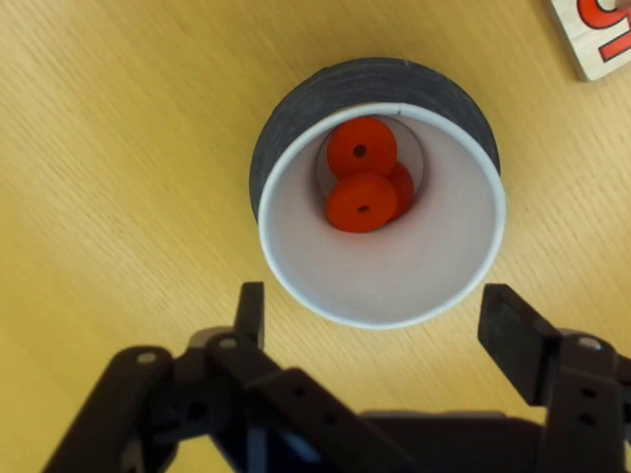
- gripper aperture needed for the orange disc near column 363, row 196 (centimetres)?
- around 3.5 centimetres
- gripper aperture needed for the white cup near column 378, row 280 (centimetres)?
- around 8.7 centimetres
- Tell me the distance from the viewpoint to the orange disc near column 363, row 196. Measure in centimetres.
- around 24.1 centimetres
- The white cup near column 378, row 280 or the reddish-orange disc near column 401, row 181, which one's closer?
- the white cup
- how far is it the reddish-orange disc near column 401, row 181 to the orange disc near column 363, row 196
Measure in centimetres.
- around 3.3 centimetres
